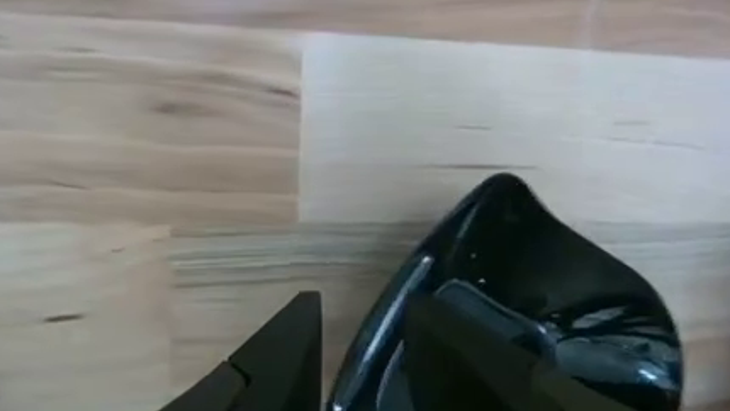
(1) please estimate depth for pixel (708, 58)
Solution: 15.7 cm
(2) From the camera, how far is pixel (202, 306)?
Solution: 12.9 cm
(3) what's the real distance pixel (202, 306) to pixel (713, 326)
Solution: 14.7 cm
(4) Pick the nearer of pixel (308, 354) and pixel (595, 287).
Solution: pixel (308, 354)
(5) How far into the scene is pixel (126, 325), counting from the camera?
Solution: 12.4 cm
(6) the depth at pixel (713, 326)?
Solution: 16.9 cm
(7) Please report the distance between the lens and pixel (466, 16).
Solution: 13.7 cm
